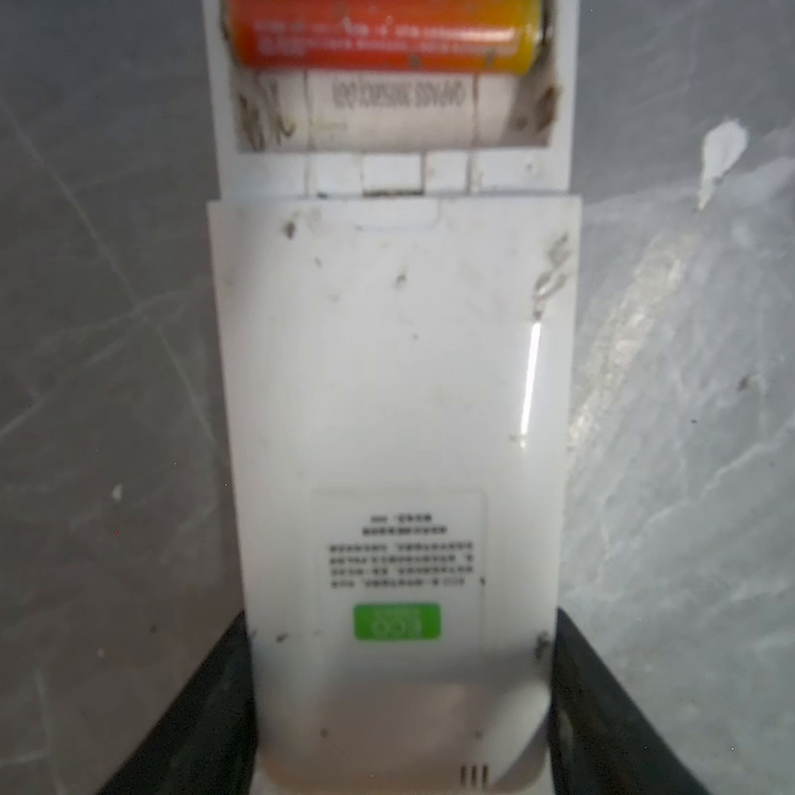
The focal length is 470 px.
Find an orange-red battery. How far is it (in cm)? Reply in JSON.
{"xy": [301, 21], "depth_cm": 6.4}
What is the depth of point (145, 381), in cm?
9.1
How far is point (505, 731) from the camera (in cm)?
8.4
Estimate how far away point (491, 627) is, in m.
0.080
